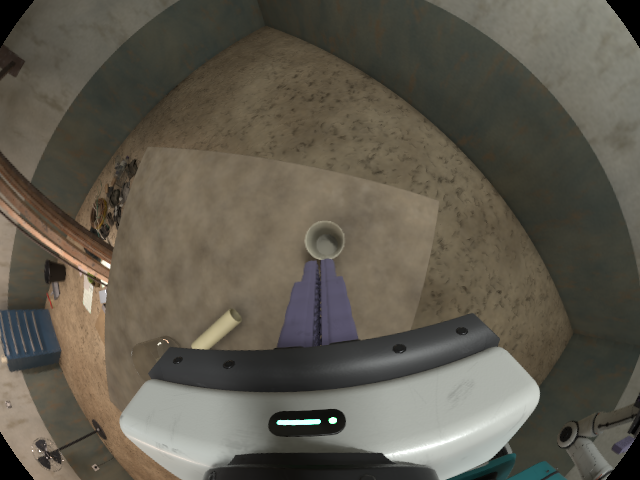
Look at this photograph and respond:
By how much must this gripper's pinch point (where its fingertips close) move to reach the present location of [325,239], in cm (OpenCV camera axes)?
(0.8, -3.0, 15.5)

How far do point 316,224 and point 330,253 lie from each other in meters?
0.06

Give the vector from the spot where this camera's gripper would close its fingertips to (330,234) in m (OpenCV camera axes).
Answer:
(0.016, -0.038, 0.155)

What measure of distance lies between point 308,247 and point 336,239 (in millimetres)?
63

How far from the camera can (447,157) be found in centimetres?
116.3

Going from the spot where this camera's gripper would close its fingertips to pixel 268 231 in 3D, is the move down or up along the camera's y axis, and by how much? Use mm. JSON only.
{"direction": "up", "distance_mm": 44}

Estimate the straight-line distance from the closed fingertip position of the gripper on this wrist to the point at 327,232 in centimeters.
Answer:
15.5

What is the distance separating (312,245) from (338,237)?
0.04 m

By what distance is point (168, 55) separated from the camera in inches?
45.72

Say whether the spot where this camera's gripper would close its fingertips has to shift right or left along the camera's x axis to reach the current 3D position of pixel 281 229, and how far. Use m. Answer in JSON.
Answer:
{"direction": "left", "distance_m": 0.065}

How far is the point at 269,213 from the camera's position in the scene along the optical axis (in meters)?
0.38

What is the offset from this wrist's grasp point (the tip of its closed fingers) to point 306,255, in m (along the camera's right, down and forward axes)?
(-0.022, -0.004, 0.155)

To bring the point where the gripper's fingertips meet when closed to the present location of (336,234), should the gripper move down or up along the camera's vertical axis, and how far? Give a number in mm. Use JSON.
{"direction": "up", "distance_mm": 38}

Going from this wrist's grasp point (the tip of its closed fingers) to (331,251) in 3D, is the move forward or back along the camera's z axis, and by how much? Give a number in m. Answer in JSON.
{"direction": "forward", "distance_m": 0.152}

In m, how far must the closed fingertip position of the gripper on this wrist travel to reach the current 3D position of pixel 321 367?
0.14

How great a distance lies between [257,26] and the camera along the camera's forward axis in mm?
1476

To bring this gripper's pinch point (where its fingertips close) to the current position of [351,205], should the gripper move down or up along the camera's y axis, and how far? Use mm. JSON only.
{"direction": "up", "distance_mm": 86}

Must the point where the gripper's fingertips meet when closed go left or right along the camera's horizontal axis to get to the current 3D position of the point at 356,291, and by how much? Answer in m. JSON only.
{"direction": "right", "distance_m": 0.057}

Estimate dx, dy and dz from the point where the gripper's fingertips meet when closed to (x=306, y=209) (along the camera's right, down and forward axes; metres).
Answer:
(-0.023, -0.080, 0.166)

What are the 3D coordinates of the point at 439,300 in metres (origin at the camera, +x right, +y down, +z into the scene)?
(0.643, 0.326, 1.063)
